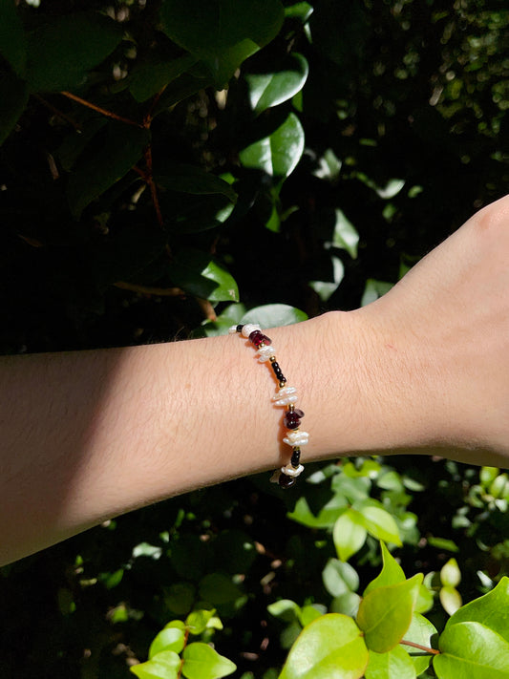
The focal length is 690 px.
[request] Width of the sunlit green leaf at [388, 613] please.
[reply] 1.9 cm
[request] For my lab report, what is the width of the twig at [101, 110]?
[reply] 0.2 cm
